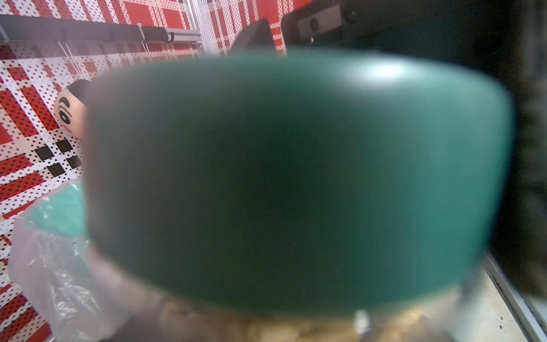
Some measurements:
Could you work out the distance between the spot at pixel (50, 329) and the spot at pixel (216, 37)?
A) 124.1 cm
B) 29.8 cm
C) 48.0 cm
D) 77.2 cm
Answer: D
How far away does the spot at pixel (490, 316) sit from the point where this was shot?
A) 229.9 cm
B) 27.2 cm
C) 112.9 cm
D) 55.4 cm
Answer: B
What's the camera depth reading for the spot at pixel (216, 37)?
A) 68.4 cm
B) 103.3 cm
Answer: A
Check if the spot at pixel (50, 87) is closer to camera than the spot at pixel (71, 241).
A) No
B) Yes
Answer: A
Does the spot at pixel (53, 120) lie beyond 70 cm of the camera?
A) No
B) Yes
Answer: A
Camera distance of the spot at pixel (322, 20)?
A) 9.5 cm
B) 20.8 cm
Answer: A
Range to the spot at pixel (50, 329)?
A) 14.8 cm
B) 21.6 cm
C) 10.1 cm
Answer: A
